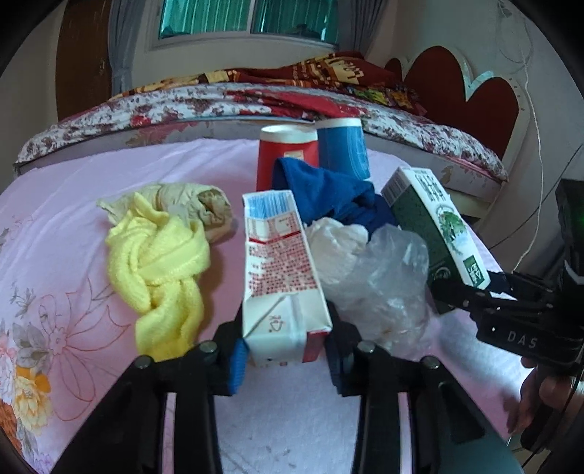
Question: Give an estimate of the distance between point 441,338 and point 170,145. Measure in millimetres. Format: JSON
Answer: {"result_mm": 495}

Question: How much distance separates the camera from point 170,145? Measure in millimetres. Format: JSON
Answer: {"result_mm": 360}

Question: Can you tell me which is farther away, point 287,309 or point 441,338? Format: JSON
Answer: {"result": "point 441,338"}

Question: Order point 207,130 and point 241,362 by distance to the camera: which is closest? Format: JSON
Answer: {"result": "point 241,362"}

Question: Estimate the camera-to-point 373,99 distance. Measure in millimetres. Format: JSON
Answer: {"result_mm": 992}

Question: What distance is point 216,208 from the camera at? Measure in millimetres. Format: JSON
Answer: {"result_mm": 178}

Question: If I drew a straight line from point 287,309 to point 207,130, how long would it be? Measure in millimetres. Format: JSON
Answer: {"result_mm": 460}

